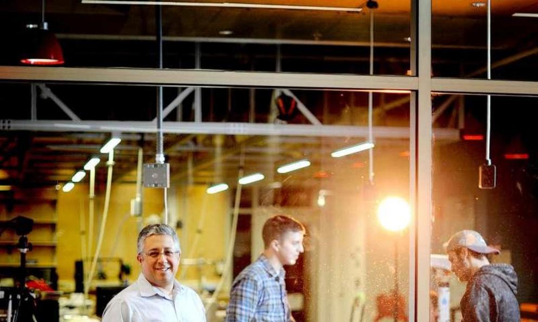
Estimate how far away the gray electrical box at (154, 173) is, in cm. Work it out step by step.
Opposite edges: (142, 175), (170, 175)
Physical size ≈ 15.9 cm
Apparent size = 170 − 142 = 28 px
Focal length ≈ 820 px
Distance = focal length × physical size / apparent size = 820 × 15.9 / 28 = 465.6 cm
